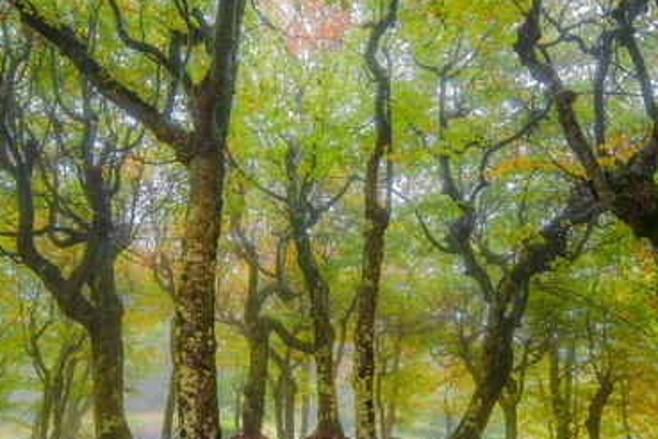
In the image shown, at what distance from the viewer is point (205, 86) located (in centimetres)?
698

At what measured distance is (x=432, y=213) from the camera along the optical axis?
15251 mm

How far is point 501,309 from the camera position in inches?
459

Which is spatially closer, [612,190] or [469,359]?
[612,190]

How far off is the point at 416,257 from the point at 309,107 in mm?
9658

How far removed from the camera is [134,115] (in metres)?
6.94

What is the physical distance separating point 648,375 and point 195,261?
17373mm

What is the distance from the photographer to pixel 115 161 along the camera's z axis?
11.7 meters

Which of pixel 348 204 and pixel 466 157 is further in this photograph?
pixel 348 204

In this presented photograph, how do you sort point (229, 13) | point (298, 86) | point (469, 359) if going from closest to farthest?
1. point (229, 13)
2. point (298, 86)
3. point (469, 359)

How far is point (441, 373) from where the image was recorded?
971 inches

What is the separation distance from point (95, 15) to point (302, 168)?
5.06 metres

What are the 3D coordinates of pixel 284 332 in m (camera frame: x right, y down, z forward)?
(-1.33, 3.62, 13.99)

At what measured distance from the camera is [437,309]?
1888 cm

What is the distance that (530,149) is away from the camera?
12.4 meters

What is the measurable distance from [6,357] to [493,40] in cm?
2197

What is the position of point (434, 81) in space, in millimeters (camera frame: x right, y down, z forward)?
(3185, -4000, 13386)

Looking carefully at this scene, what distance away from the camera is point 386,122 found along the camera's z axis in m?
8.41

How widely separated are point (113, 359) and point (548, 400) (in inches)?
673

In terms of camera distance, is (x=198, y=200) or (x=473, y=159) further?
(x=473, y=159)

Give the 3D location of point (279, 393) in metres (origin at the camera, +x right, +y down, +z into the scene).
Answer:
(-2.19, 8.02, 20.02)

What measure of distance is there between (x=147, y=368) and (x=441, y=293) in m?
17.9

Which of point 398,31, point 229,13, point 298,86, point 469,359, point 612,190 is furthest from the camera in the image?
point 469,359
